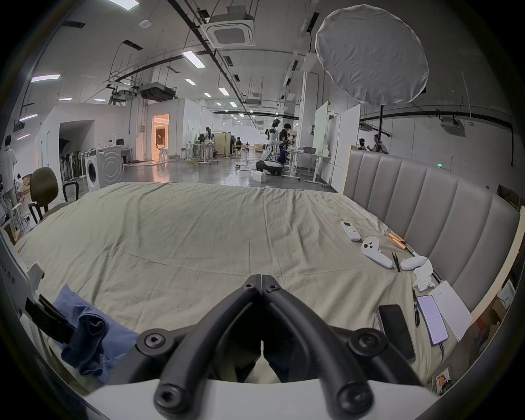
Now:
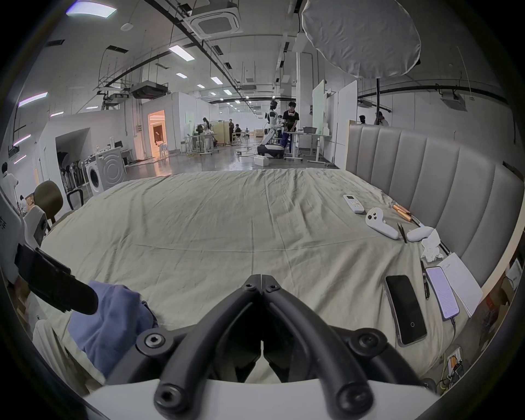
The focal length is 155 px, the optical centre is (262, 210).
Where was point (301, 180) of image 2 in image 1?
[299, 202]
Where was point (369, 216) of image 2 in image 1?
[365, 245]
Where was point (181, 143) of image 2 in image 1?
[182, 149]
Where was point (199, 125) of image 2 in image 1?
[201, 134]
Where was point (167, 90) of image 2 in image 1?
[175, 94]
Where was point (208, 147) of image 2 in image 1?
[208, 157]
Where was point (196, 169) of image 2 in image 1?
[194, 178]
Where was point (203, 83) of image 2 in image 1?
[210, 92]
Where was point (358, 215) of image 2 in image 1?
[354, 243]
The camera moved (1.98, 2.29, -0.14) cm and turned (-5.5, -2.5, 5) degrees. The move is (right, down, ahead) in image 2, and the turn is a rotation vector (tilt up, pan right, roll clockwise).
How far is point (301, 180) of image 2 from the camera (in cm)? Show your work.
Same point in image 1: (299, 202)
Lens distortion: small
Without the rotation = (299, 202) rotated by (5.5, 2.5, -5) degrees = (305, 183)
Shift in x = 305 − 301 = 4 px, too small to triangulate
Depth by eye ≈ 81.5 cm
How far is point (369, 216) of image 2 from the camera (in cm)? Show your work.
Same point in image 1: (365, 245)
Lens distortion: too large to triangulate
Depth by eye ≈ 43.4 cm
